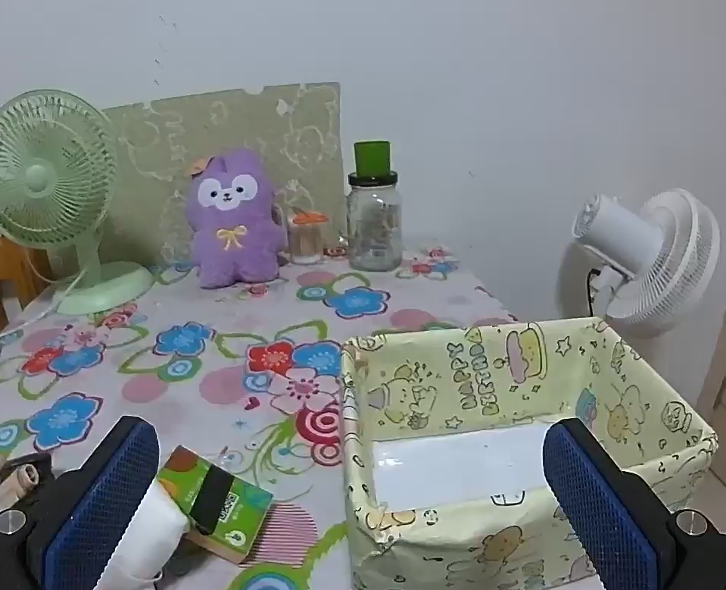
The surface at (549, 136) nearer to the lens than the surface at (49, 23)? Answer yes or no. No
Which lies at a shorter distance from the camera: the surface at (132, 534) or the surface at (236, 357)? The surface at (132, 534)
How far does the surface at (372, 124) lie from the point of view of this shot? 740 mm
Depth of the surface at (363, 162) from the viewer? 638 mm
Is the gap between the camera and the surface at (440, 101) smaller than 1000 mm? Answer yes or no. Yes
